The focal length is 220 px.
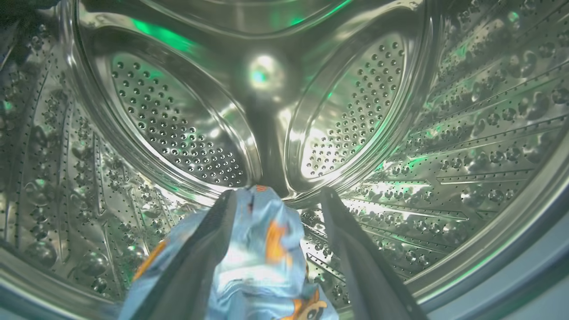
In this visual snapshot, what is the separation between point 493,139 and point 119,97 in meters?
0.519

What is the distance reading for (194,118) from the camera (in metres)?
0.368

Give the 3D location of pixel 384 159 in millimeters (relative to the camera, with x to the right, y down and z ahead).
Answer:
(185, 12, 401)

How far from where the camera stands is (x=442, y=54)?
0.999ft

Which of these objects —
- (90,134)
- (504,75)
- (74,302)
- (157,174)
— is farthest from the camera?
(157,174)

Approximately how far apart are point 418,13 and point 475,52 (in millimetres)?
90

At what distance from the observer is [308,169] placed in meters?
0.439

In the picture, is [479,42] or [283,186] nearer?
[479,42]

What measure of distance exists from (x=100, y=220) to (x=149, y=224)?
6.7 centimetres

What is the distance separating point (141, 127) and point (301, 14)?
0.311 meters

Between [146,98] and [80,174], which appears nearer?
[80,174]

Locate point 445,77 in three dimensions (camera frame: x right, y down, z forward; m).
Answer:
(0.231, -0.108, 0.306)

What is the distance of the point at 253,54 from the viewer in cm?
31.1

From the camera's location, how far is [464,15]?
26.1 centimetres

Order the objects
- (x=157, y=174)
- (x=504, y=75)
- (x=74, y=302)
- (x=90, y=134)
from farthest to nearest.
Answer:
1. (x=157, y=174)
2. (x=90, y=134)
3. (x=504, y=75)
4. (x=74, y=302)

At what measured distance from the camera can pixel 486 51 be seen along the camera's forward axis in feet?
0.820

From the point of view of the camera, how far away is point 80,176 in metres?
0.269

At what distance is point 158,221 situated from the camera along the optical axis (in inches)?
13.30

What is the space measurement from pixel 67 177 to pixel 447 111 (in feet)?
1.643

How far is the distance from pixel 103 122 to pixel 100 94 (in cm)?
4.1

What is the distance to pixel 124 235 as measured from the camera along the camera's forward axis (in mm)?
283

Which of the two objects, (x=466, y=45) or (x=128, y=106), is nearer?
(x=466, y=45)

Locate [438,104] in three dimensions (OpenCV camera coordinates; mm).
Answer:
(231, -73, 321)
